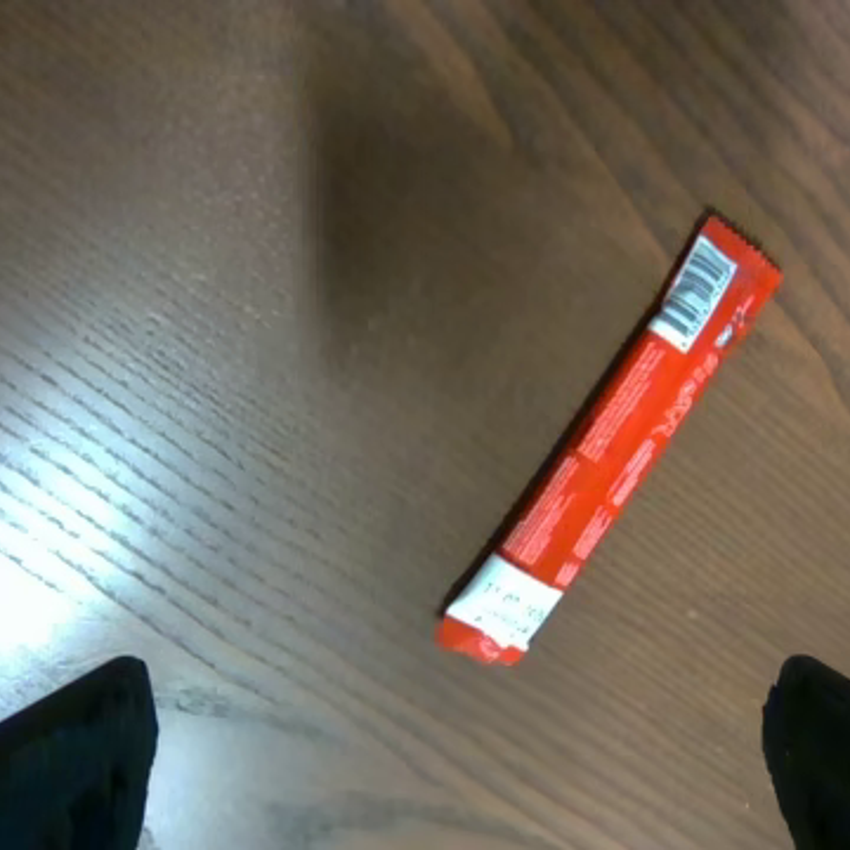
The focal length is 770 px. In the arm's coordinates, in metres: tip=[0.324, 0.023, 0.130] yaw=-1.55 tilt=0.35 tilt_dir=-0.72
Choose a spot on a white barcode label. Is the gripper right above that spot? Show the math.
White barcode label: at (697, 291)
Spot straight below the gripper: (334, 446)
Offset right in the picture: about 0.108 m
Offset up in the picture: about 0.047 m
Picture right, in the arm's axes = (cos(yaw), sin(yaw)) = (cos(-1.55), sin(-1.55)) = (0.021, -1.000)
Picture up, in the arm's axes = (-sin(yaw), cos(yaw)) = (1.000, 0.021)
Move = offset right * picture right + offset up * picture up = 0.108 * (0.021, -1.000) + 0.047 * (1.000, 0.021) = (0.049, -0.107) m
Goal = tip + move = (0.324, 0.023) + (0.049, -0.107) = (0.373, -0.084) m
Length of the move = sqrt(0.049^2 + (-0.107)^2) = 0.118 m
Lined up (within 0.02 m)? 0.118 >= 0.02, so no
